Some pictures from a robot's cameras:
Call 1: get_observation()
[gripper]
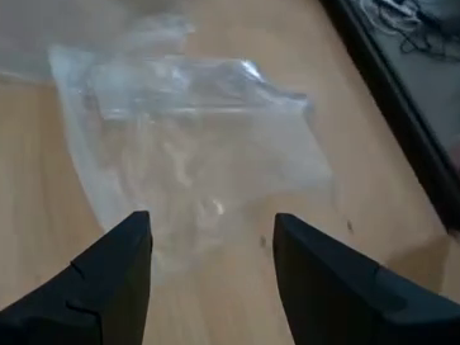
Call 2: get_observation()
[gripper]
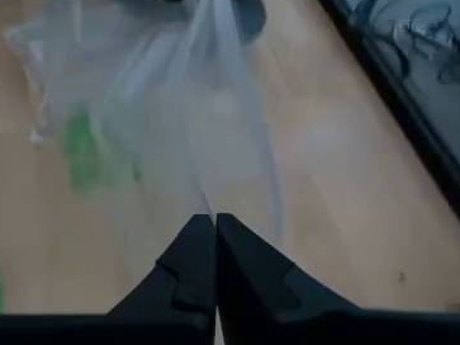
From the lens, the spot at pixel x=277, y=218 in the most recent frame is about 31.9 centimeters away.
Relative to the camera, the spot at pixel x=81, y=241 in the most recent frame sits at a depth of 25.2 centimeters.
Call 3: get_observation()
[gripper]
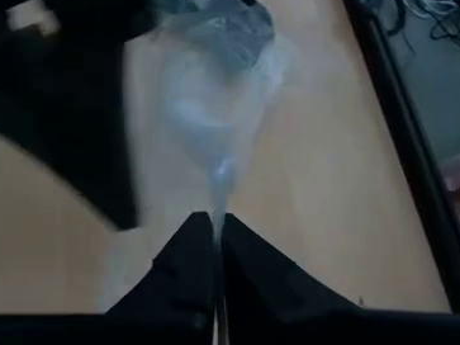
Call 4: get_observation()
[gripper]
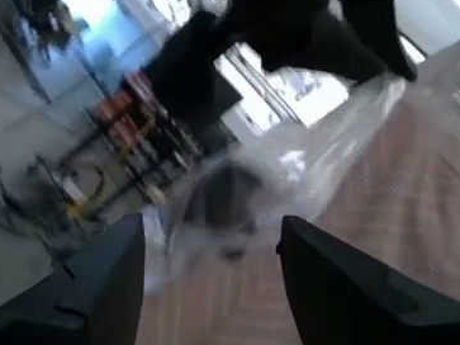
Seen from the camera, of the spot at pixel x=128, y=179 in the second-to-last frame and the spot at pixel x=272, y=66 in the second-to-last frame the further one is the spot at pixel x=272, y=66 in the second-to-last frame.
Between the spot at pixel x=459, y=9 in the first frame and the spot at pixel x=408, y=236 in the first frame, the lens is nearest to the spot at pixel x=408, y=236 in the first frame.
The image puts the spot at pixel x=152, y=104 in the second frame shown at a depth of 33.3 centimeters.
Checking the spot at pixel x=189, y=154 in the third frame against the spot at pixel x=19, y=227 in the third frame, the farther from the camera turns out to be the spot at pixel x=189, y=154 in the third frame.
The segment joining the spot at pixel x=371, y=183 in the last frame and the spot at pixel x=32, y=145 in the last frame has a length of 286.6 centimeters.
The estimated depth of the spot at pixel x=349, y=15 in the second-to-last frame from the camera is 43.3 centimeters.
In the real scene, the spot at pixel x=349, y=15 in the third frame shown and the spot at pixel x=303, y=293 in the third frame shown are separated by 42.1 centimeters, point to point.
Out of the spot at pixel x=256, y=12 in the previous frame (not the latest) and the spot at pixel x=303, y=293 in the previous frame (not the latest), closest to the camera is the spot at pixel x=303, y=293 in the previous frame (not the latest).
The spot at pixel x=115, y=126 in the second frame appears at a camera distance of 30.8 centimeters.
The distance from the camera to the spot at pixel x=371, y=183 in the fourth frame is 104.1 centimeters.
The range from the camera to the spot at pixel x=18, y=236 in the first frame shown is 19.4 centimeters.
